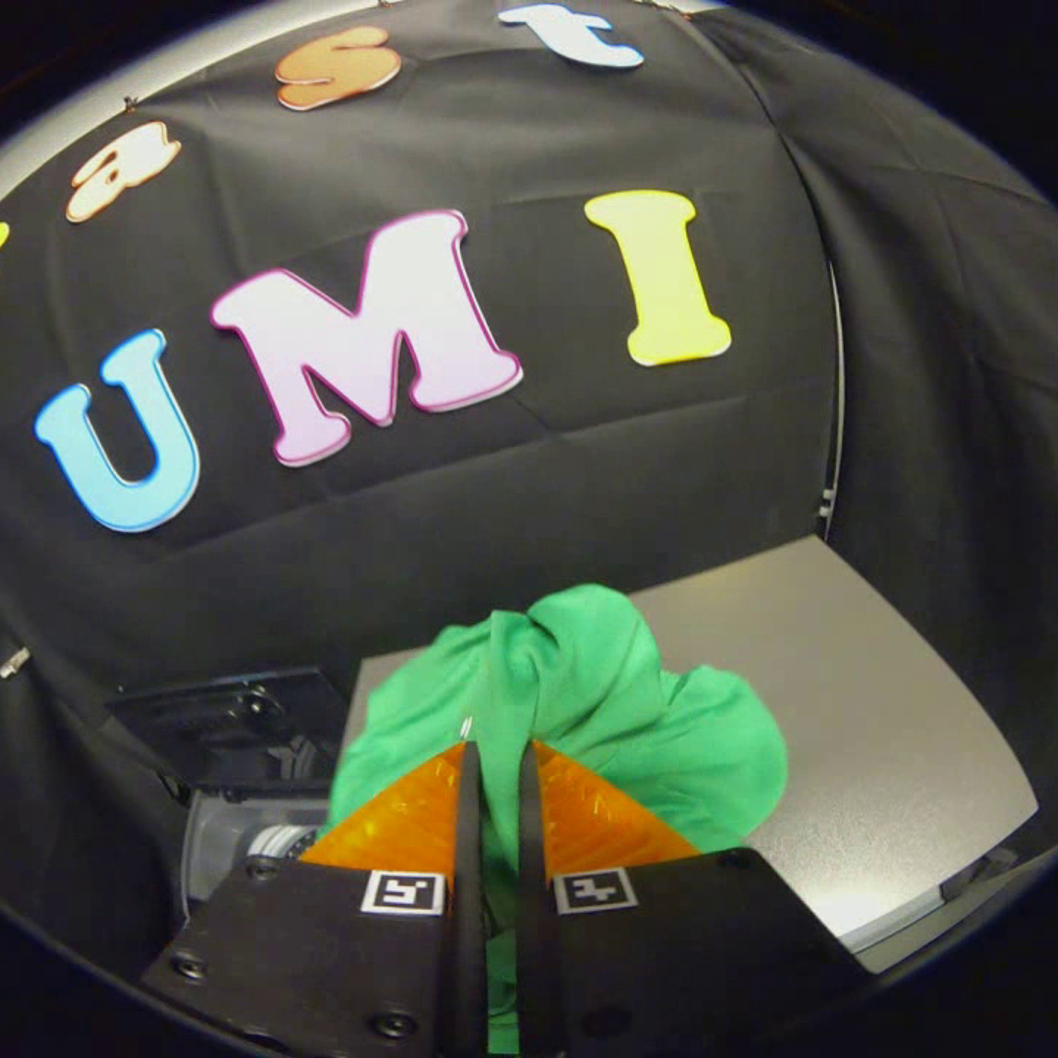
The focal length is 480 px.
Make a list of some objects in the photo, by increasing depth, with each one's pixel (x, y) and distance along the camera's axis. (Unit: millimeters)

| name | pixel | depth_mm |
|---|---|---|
| pink letter M | [415, 287] | 514 |
| yellow letter I | [676, 322] | 562 |
| blue letter U | [174, 476] | 603 |

